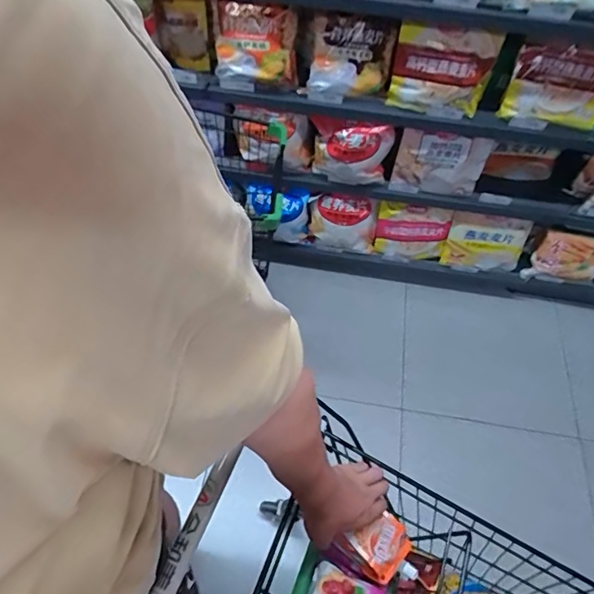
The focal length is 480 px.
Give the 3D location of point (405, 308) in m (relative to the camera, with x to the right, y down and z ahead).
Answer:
(0.454, 0.049, 1.989)

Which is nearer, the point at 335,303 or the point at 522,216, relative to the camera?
the point at 522,216

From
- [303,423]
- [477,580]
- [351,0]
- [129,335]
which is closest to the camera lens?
[129,335]

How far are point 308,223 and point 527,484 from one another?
119.1 centimetres

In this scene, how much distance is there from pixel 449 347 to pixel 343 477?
4.389ft

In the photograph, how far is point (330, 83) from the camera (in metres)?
1.35

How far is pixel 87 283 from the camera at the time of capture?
0.713 feet

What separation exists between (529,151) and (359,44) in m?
0.73

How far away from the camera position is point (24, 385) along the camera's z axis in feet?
0.71

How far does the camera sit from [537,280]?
6.302ft

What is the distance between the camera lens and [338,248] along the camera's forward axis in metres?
1.92

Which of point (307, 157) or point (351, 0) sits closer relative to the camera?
point (351, 0)

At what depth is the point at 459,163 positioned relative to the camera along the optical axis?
5.017ft

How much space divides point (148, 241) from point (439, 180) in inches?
60.58

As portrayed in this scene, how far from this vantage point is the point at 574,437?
165.3cm

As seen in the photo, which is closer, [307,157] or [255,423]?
[255,423]

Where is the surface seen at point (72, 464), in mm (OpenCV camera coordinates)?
(-124, 92, 265)

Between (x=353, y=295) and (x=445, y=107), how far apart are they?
0.86 m

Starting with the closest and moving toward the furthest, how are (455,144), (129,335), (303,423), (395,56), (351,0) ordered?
(129,335) < (303,423) < (351,0) < (395,56) < (455,144)

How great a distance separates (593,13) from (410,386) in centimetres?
133.1

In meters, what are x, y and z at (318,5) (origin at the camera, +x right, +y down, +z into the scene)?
(0.057, -0.763, 1.238)

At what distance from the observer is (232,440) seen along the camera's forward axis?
0.36 m

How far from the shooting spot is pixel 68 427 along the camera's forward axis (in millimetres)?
246
